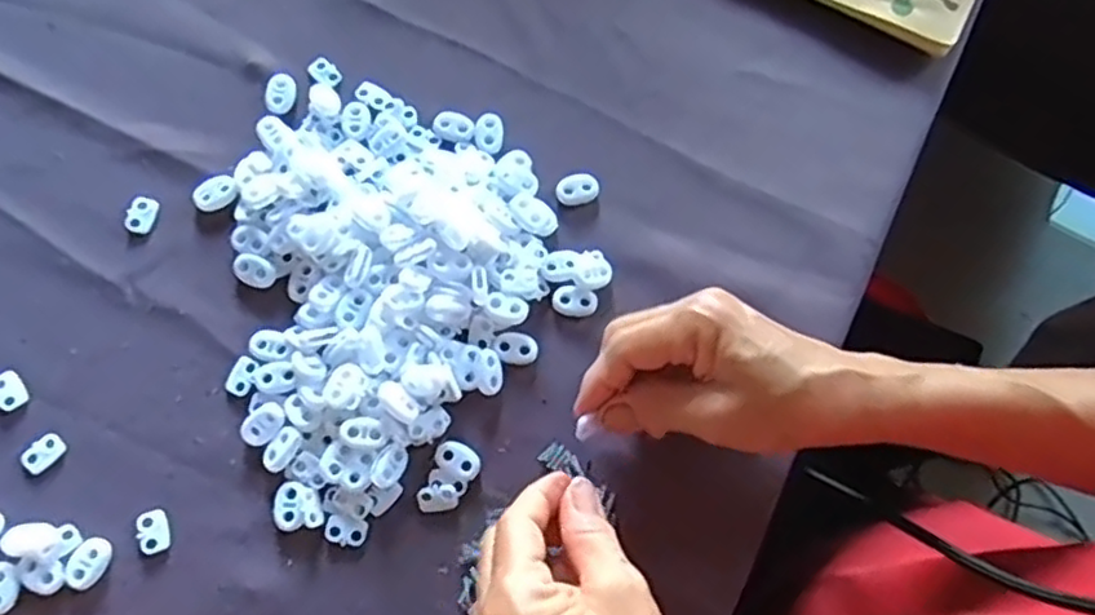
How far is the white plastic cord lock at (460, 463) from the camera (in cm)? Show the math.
Edge pixels: (436, 447), (479, 472)
Physical span ≈ 2.4 cm
Span in pixels = sqrt((479 - 436)^2 + (472 - 447)^2) = 50 px
Focal length ≈ 790 px
Distance from the camera = focal length * physical span / span in pixels = 790 * 2.4 / 50 = 37.9 cm
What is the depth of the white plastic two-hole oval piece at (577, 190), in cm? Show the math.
Edge pixels: (554, 190), (600, 190)
Physical span ≈ 2.4 cm
Span in pixels = 600 - 554 = 46 px
Distance from the camera = focal length * physical span / span in pixels = 790 * 2.4 / 46 = 41.2 cm
